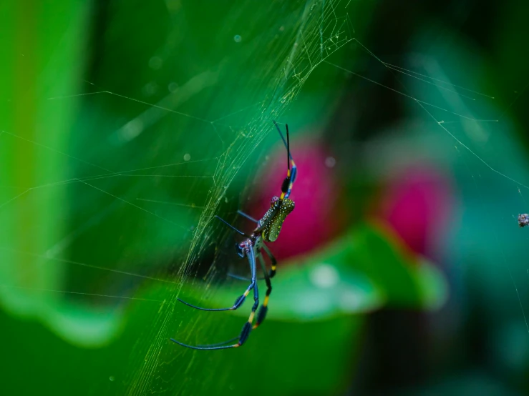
what is the distance from camera to the spider at pixel column 255, row 251 minus the distance to point column 11, row 188
(a) 13.0 cm
(b) 6.6 cm
(b) 6.6 cm
what is the distance from camera to point column 500, row 70 minus the distance to point column 248, row 1
(a) 11.8 cm
(b) 22.9 cm
(c) 6.1 cm
(d) 3.1 cm
(c) 6.1 cm
what is the distance from camera to the pink flower at pixel column 419, row 206 minus the distance to point column 44, row 328
(a) 10.3 cm
(b) 2.6 cm
(c) 1.3 cm
(d) 5.2 cm
(a) 10.3 cm
Distance, the spider at pixel column 255, row 251 to the pink flower at pixel column 419, row 206?
(a) 10.9 cm
(b) 6.0 cm
(a) 10.9 cm
What's the length of the vector from point column 248, row 1 to point column 11, row 188?
(a) 9.1 cm
(b) 14.0 cm
(b) 14.0 cm
